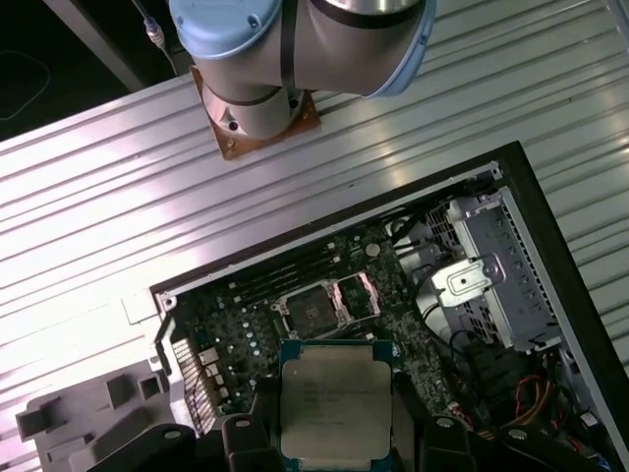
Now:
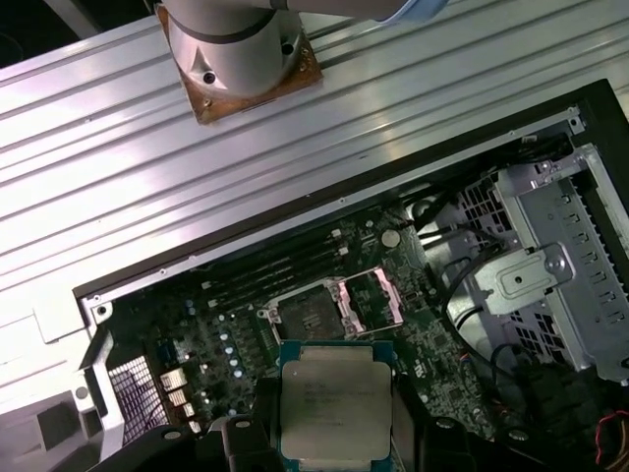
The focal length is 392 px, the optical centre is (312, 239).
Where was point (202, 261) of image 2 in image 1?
[237, 268]
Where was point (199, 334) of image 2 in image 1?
[226, 323]
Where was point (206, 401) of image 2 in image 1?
[232, 373]
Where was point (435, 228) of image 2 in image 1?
[408, 241]
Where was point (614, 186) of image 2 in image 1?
[522, 216]
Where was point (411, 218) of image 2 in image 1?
[389, 234]
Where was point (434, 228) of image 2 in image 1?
[407, 241]
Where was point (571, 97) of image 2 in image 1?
[493, 154]
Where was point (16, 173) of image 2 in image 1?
[82, 198]
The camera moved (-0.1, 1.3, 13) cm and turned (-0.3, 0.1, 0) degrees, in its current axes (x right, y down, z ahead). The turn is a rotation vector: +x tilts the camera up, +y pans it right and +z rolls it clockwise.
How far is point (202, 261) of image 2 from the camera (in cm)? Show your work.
Match in image 1: (237, 268)
Lens distortion: small
Without the rotation = (237, 268) rotated by (0.3, -0.1, 0) degrees = (236, 266)
Parallax in x = 236 − 202 = 34 px
Pixels from centre = 236 − 312 = -76 px
Depth = (focal length × move right − pixels from centre × move ahead) / parallax = (392 × (-0.1) − (-76) × 13) / 34 = (-39.2 − (-988)) / 34 = 948.8 / 34 = 27.9 cm
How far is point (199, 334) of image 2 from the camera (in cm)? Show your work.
Match in image 1: (226, 323)
Lens distortion: small
Without the rotation = (226, 323) rotated by (0.3, -0.1, 0) degrees = (225, 321)
Parallax in x = 225 − 199 = 26 px
Pixels from centre = 225 − 312 = -87 px
Depth = (focal length × move right − pixels from centre × move ahead) / parallax = (392 × (-0.1) − (-87) × 13) / 26 = (-39.2 − (-1131)) / 26 = 1091.8 / 26 = 42.0 cm
